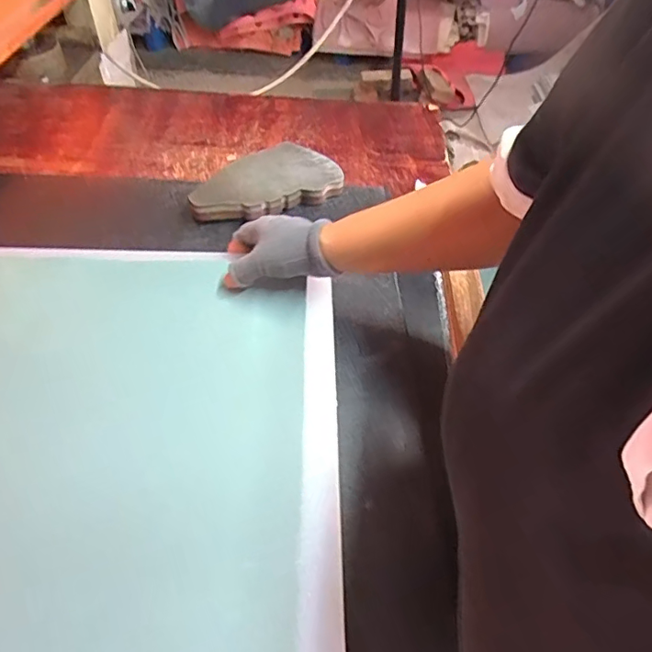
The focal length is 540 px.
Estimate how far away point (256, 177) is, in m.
0.662
